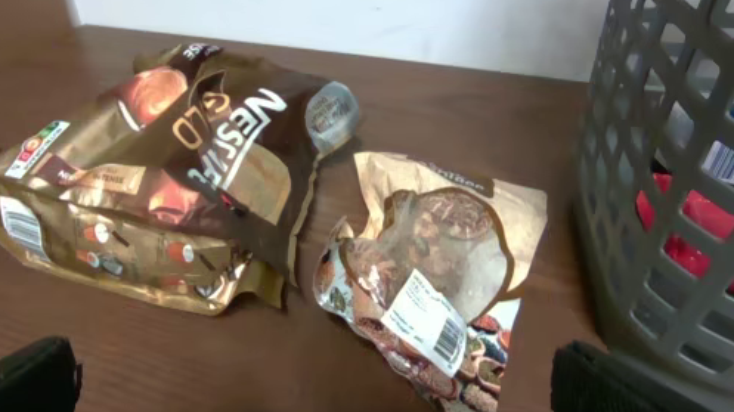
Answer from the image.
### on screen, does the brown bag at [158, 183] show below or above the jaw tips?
Above.

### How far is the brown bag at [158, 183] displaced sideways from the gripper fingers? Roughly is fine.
89 millimetres to the left.

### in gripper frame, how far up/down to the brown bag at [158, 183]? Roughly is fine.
42 millimetres down.

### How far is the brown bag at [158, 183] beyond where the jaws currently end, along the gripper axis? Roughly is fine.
179 millimetres.

